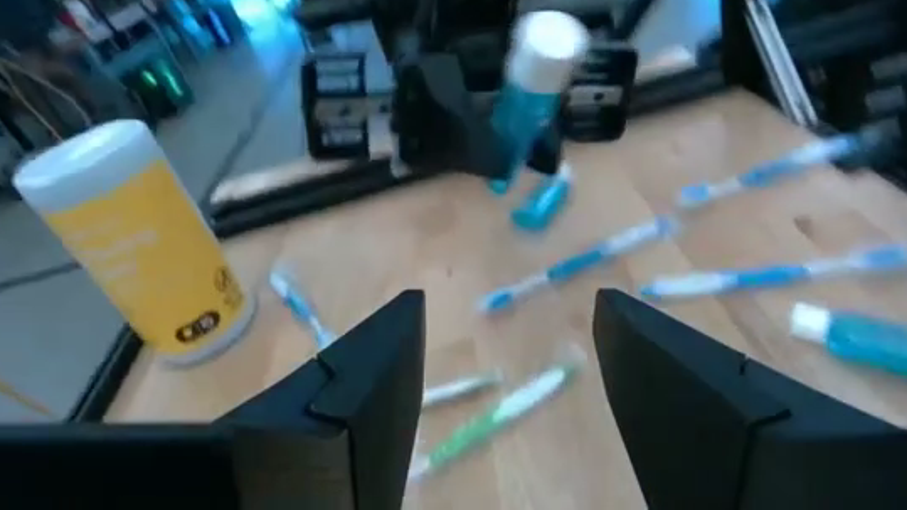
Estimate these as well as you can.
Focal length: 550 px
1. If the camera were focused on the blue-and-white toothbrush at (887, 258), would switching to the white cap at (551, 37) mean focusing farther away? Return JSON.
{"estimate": "no"}
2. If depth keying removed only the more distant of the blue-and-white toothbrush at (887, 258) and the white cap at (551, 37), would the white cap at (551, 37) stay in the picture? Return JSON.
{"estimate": "yes"}
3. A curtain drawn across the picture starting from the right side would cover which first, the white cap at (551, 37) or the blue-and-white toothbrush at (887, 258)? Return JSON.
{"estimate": "the blue-and-white toothbrush"}
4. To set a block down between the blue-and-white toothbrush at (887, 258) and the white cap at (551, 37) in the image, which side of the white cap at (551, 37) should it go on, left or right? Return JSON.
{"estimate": "right"}
